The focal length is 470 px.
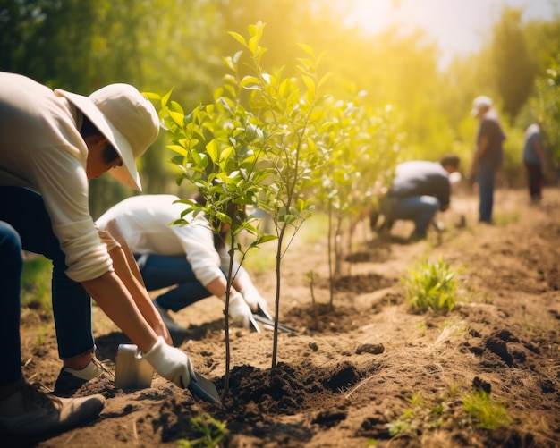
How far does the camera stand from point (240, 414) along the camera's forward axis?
199 cm

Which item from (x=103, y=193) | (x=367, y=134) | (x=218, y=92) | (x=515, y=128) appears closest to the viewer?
(x=218, y=92)

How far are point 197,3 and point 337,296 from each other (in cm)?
1180

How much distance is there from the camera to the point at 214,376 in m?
2.56

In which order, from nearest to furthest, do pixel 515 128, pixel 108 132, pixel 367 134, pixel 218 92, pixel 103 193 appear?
1. pixel 108 132
2. pixel 218 92
3. pixel 367 134
4. pixel 103 193
5. pixel 515 128

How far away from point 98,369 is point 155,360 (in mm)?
724

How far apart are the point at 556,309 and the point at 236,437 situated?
9.39 ft

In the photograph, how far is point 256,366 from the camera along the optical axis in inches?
106

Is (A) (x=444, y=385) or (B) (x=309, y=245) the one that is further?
(B) (x=309, y=245)

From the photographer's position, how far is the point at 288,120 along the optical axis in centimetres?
229

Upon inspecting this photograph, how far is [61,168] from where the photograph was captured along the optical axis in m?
1.66

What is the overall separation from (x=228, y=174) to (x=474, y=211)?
8.67 meters

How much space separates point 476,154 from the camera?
7863mm

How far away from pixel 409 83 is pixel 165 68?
12.2 m

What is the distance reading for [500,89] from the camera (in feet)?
82.9

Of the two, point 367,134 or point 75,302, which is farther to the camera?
point 367,134

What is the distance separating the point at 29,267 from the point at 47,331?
9.20ft

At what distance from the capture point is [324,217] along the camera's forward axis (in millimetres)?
10852

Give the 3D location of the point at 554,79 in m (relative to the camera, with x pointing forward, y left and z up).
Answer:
(5.06, -2.96, 1.57)

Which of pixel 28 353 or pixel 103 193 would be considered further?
pixel 103 193

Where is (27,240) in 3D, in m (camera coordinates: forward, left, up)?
(2.18, 1.18, -0.08)

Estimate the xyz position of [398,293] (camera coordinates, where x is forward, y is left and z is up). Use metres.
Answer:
(4.04, -1.02, -0.60)

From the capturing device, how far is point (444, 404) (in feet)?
6.38
